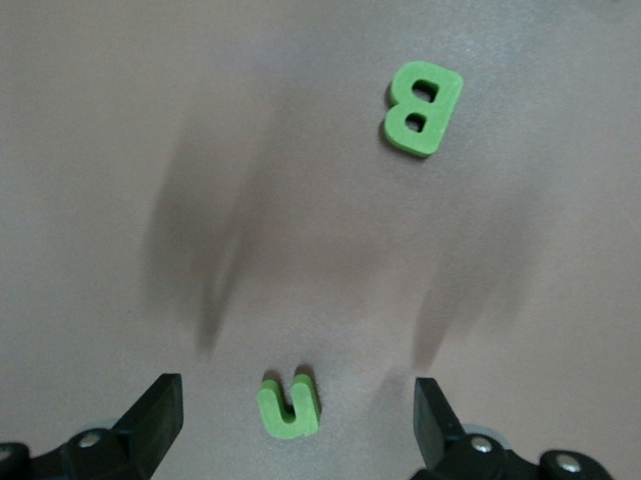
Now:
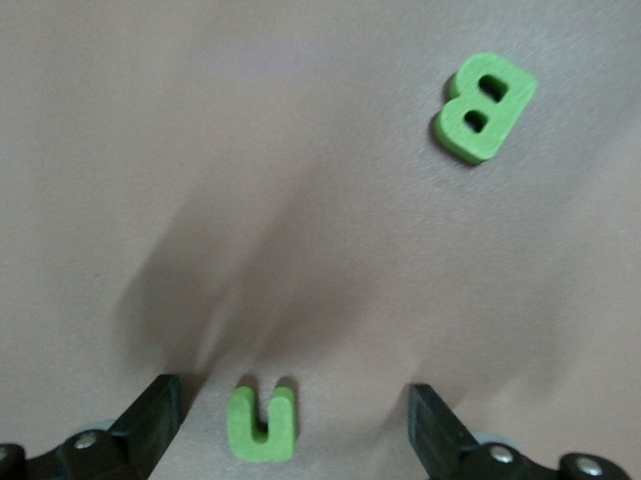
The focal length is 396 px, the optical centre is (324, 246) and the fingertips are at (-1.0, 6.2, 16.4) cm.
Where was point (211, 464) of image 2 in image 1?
[255, 446]
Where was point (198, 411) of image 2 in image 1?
[235, 405]
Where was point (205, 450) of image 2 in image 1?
[248, 436]
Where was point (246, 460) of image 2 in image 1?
[282, 438]
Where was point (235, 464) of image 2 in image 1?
[275, 443]
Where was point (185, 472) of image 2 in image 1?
[236, 456]
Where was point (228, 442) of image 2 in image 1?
[265, 426]
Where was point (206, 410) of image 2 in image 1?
[241, 403]
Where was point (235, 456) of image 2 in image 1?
[273, 436]
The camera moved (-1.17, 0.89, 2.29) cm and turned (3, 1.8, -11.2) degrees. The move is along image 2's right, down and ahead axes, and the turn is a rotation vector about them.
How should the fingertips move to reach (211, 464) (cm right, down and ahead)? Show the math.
Same point in image 1: (255, 446)
Lens distortion: small
Without the rotation = (255, 446) rotated by (-3, -1.8, 11.2) degrees = (199, 455)
Disparity in x = 199 − 211 = -12 px
Pixels from centre = 199 − 324 = -125 px
Depth = (focal length × move right − pixels from centre × move ahead) / disparity = (396 × (-1.17) − (-125) × 2.29) / (-12) = (-463.32 − (-286.25)) / (-12) = -177.07 / (-12) = 14.8 cm
Right of the camera = (x − centre x) × depth / focal length = (211 − 324) × 14.8 / 396 = -4.2 cm
Down from the camera = (y − centre y) × depth / focal length = (464 − 246) × 14.8 / 396 = 8.1 cm
Offset = (right, down, depth) − fingertips = (-4.2, 8.1, 14.8) − (-1.0, 6.2, 16.4) = (-3.2, 1.9, -1.6) cm
Between the fingers? maybe
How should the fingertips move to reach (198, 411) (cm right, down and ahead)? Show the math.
Same point in image 1: (235, 405)
Lens distortion: small
Without the rotation = (235, 405) rotated by (-3, -1.8, 11.2) degrees = (188, 409)
Disparity in x = 188 − 198 = -10 px
Pixels from centre = 188 − 324 = -136 px
Depth = (focal length × move right − pixels from centre × move ahead) / disparity = (396 × (-1.17) − (-136) × 2.29) / (-10) = (-463.32 − (-311.44)) / (-10) = -151.88 / (-10) = 15.2 cm
Right of the camera = (x − centre x) × depth / focal length = (198 − 324) × 15.2 / 396 = -4.8 cm
Down from the camera = (y − centre y) × depth / focal length = (411 − 246) × 15.2 / 396 = 6.3 cm
Offset = (right, down, depth) − fingertips = (-4.8, 6.3, 15.2) − (-1.0, 6.2, 16.4) = (-3.8, 0.1, -1.2) cm
Between the fingers? maybe
